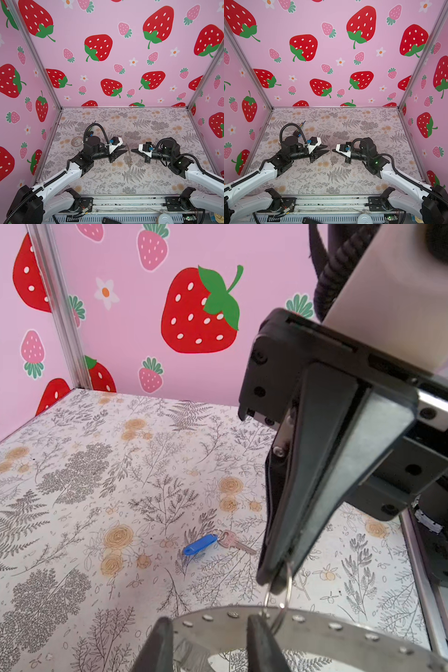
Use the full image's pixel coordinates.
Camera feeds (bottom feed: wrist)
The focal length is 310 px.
How far should the end effector advance along its axis to be level with the keys @ column 203, row 543? Tell me briefly. About 24.9 centimetres along the axis.
Relative to the gripper, how far over to the left or right is the keys @ column 203, row 543? Tell me briefly. 0.8 centimetres left, more or less.
